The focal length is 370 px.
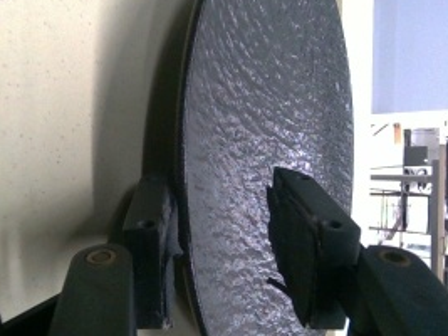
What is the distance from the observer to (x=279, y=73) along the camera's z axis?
0.182 meters

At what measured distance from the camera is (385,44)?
186.2 centimetres

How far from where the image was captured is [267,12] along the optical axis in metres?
0.165

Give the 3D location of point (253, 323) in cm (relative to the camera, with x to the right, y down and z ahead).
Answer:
(1.2, 6.5, 15.2)

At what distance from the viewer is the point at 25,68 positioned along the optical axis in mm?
78

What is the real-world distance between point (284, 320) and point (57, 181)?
13.5cm

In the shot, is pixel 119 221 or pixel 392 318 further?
pixel 119 221

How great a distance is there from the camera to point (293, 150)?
198 millimetres

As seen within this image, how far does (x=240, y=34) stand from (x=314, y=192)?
0.074 meters

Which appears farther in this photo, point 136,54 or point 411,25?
point 411,25

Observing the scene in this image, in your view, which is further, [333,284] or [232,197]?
[232,197]

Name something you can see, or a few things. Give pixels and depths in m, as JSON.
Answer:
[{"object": "plate", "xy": [264, 103], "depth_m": 0.170}]

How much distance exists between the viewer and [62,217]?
0.087 meters

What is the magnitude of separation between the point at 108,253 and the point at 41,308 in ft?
0.048

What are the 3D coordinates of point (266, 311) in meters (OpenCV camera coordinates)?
(0.018, 0.064, 0.164)

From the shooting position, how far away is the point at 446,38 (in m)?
1.745

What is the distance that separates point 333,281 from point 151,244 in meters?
0.038

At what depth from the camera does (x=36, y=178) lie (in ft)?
0.264
